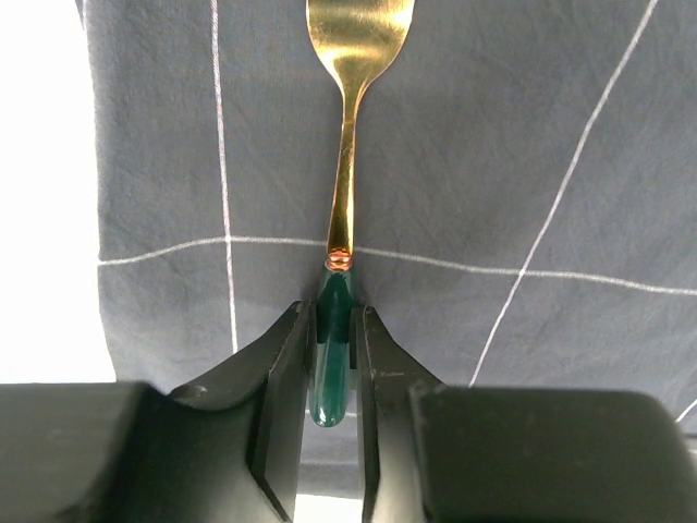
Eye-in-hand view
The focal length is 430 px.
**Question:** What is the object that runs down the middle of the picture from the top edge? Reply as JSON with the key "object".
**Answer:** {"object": "fork"}

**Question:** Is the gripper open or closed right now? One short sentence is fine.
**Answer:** The gripper is closed on the green handle.

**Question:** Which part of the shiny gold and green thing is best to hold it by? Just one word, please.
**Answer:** Handle

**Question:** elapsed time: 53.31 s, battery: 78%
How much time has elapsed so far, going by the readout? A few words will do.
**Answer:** 53.31 seconds elapsed

**Question:** Give the lateral move that would center the gripper on the fork seen at (346, 163).
**Answer:** right 0.5 cm

